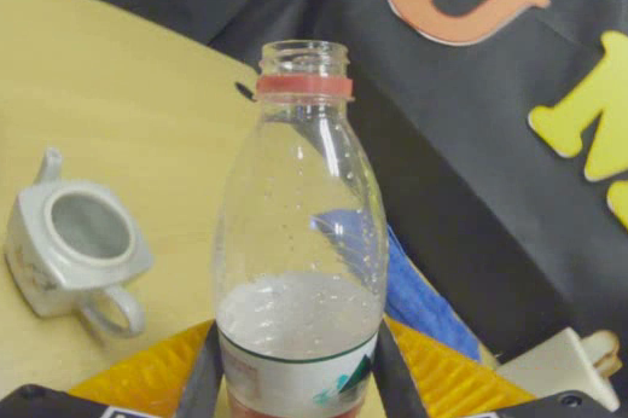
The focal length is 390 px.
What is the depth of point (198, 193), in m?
0.406
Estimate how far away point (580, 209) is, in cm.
49.4
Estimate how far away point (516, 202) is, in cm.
55.0
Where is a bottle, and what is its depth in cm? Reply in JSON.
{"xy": [300, 251], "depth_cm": 10.5}
